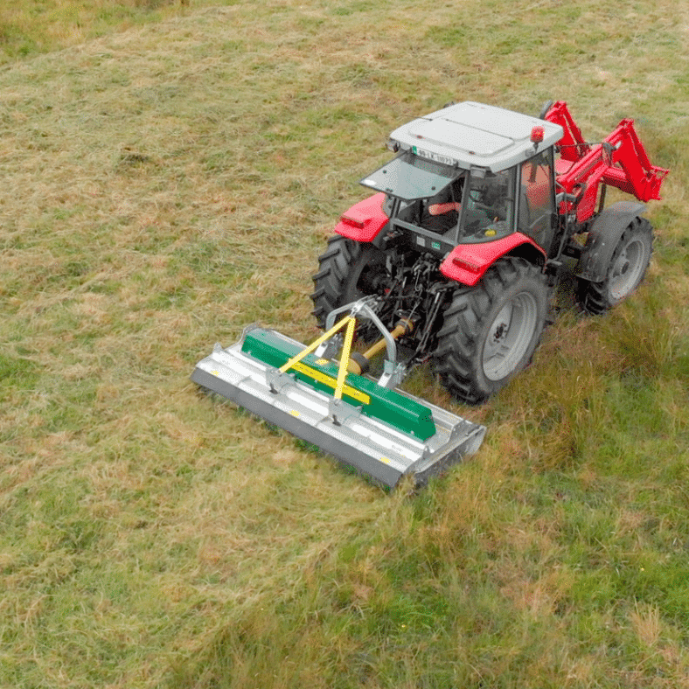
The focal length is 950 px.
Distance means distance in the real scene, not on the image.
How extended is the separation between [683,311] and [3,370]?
5.48 metres

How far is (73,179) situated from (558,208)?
509 cm

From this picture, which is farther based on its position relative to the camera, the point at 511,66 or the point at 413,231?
the point at 511,66

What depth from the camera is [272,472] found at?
20.2 feet

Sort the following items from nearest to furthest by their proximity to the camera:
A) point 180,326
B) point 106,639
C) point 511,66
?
point 106,639
point 180,326
point 511,66

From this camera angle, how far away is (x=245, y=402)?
662 cm

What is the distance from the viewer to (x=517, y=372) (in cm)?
702

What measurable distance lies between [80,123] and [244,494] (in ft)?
21.2

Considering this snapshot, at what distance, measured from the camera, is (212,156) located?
410 inches

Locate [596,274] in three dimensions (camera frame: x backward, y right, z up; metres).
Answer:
(-7.54, 2.00, 0.56)

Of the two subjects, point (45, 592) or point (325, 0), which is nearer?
point (45, 592)

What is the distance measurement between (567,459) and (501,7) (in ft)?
34.2

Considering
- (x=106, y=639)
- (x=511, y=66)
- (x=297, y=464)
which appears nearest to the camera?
(x=106, y=639)

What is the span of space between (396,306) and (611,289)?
2.14 metres

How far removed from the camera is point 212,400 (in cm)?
686

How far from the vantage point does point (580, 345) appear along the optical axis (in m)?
7.42

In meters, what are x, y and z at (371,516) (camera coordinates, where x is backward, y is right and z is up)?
(-5.82, 0.16, -1.05)

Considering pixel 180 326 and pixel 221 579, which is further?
pixel 180 326

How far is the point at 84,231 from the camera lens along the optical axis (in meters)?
8.96

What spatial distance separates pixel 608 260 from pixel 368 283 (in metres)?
1.95

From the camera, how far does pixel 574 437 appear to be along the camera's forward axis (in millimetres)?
6476

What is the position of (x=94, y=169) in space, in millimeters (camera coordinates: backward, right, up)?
(-10028, -2624, 1843)

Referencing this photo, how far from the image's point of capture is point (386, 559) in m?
5.56
